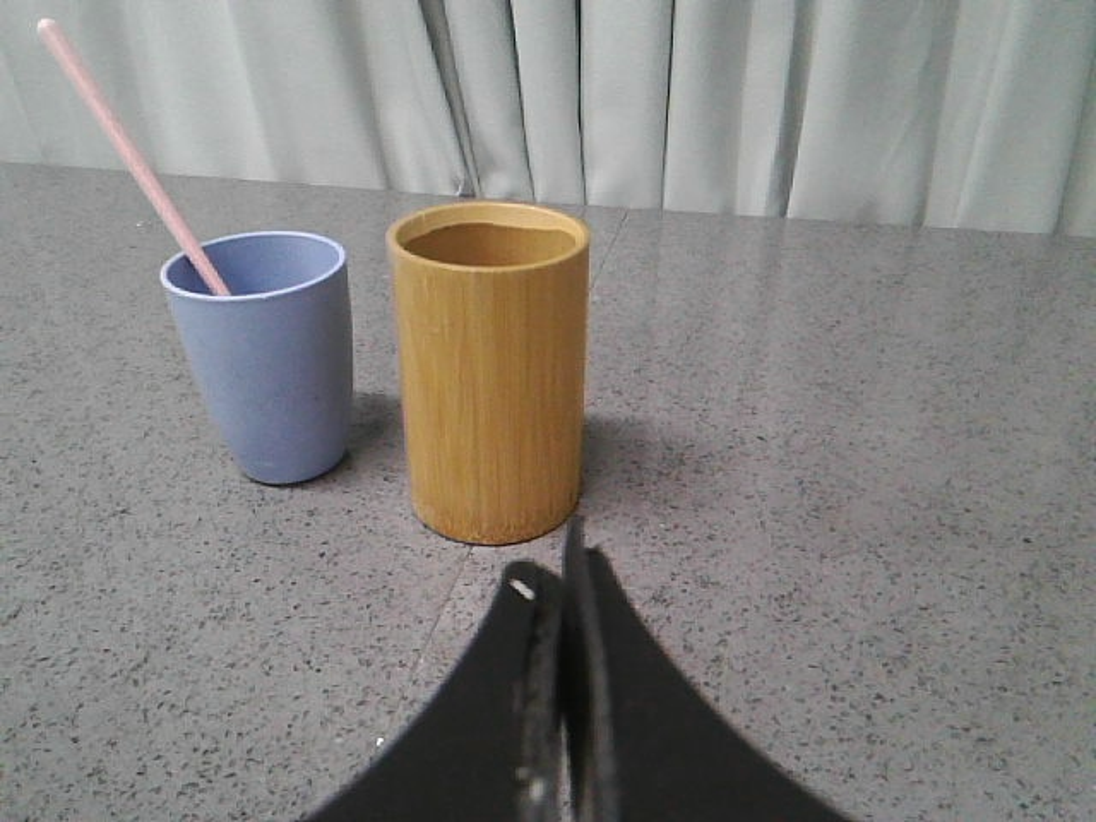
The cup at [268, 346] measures 3 in across.
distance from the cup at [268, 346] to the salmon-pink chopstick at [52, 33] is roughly 5 in
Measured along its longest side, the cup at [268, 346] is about 5 in.
